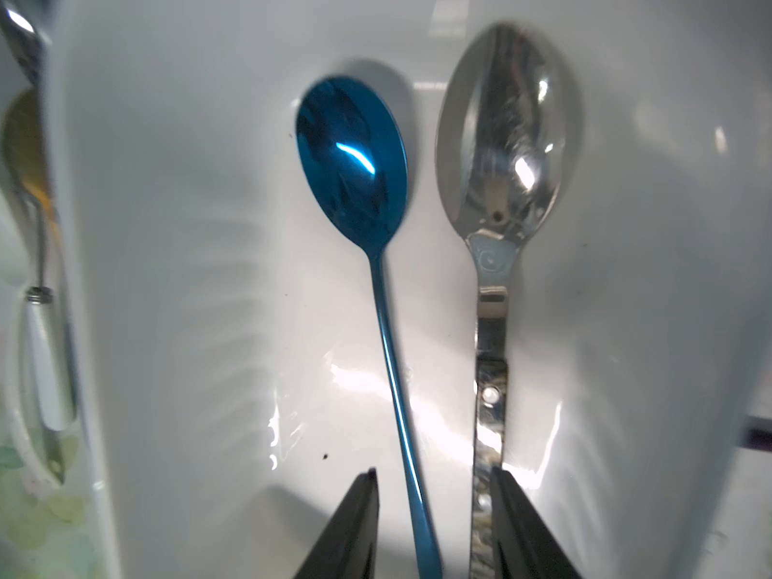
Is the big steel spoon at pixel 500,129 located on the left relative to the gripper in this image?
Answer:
no
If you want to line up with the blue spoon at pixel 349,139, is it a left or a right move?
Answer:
My answer: left.
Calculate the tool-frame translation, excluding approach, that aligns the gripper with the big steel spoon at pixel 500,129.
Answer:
It's 2.4 cm to the right and 8.6 cm up.
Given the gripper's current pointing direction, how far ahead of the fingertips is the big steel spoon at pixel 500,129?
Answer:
That'd be 5.5 cm.
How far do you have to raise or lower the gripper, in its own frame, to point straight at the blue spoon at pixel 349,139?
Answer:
The TCP, moving up or down in gripper coordinates to center on the blue spoon at pixel 349,139, needs to go 8.2 cm up.
